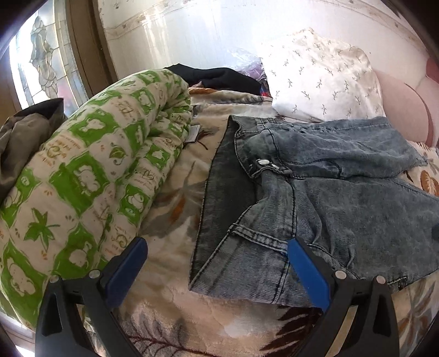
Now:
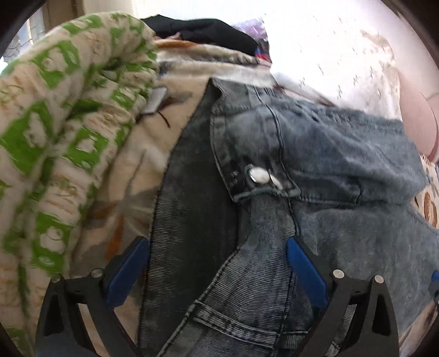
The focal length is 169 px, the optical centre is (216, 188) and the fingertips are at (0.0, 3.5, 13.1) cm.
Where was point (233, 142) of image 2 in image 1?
[248, 149]
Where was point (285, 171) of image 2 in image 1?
[281, 162]
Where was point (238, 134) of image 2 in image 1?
[250, 145]
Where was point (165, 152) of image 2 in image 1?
[207, 162]
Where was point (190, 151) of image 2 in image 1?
[223, 159]
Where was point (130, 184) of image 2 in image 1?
[187, 179]
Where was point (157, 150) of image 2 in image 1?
[202, 161]
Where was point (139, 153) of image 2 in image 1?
[190, 163]
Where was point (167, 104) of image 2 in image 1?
[202, 136]
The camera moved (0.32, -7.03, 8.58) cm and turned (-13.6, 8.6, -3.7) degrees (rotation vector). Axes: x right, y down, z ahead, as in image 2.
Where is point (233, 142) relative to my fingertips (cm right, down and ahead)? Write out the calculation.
Match in image 1: (248, 149)
Lens distortion: small
Corrected for the turn = (248, 149) rotated by (13.6, -8.6, 3.7) degrees = (228, 106)
Shift in y = 106 - 142 = -36 px
Pixels from centre = 106 - 188 = -82 px
Depth = (focal length * move down - pixels from centre * move ahead) / shift = (169 * (-7.03) - (-82) * 8.58) / (-36) = (-1188.07 - (-703.56)) / (-36) = -484.51 / (-36) = 13.5 cm
Right of the camera: about 1.4 cm
Down from the camera: about -3.9 cm
From the fingertips = (right, down, depth) - fingertips = (1.4, -3.9, 13.5) - (0.0, 3.5, 13.1) = (1.4, -7.4, 0.4) cm
Between the fingers? no
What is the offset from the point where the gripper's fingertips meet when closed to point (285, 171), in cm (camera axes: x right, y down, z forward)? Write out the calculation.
Match in image 1: (281, 162)
Lens distortion: small
Corrected for the turn = (281, 162) rotated by (13.6, -8.6, 3.7) degrees = (259, 124)
Shift in y = 124 - 171 = -47 px
Pixels from centre = 124 - 188 = -64 px
Depth = (focal length * move down - pixels from centre * move ahead) / shift = (169 * (-7.03) - (-64) * 8.58) / (-47) = (-1188.07 - (-549.12)) / (-47) = -638.95 / (-47) = 13.6 cm
Right of the camera: about 5.9 cm
Down from the camera: about -1.5 cm
From the fingertips = (right, down, depth) - fingertips = (5.9, -1.5, 13.6) - (0.0, 3.5, 13.1) = (5.9, -5.0, 0.5) cm
Between the fingers? no
